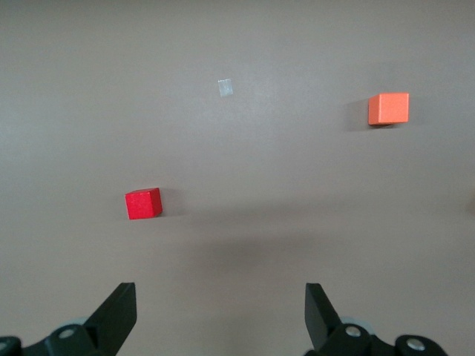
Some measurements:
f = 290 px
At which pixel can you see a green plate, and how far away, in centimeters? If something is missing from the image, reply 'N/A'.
N/A
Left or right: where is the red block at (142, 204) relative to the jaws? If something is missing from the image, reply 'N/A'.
left
